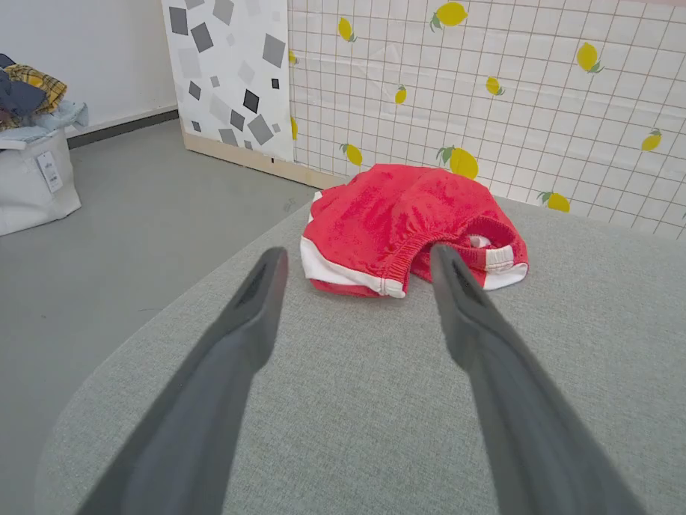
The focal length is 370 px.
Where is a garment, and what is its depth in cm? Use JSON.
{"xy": [406, 223], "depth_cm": 31.2}
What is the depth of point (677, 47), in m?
0.684
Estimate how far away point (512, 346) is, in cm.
7.2
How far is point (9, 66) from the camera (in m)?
0.919
